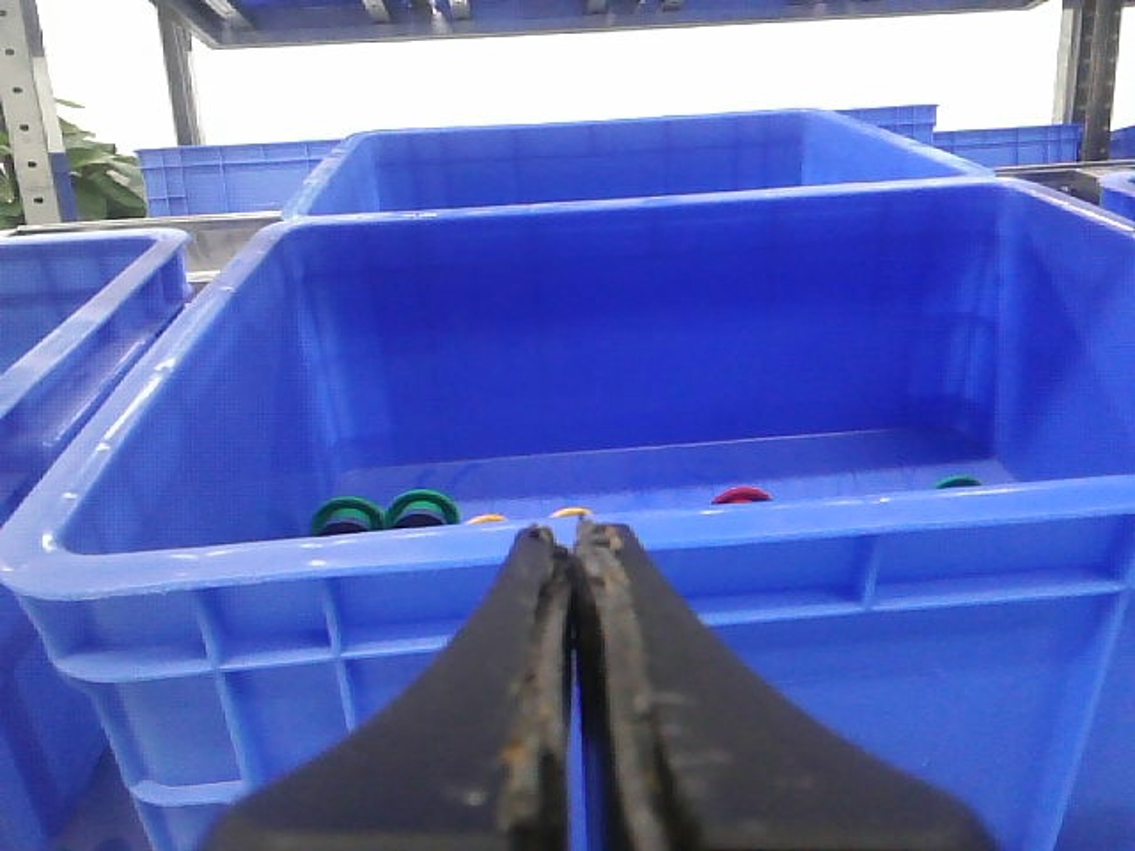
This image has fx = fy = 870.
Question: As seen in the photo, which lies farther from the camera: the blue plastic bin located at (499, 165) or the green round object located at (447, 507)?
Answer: the blue plastic bin

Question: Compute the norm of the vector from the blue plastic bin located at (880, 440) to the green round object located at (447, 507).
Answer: 0.280m

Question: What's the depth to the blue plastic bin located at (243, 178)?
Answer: 1.490m

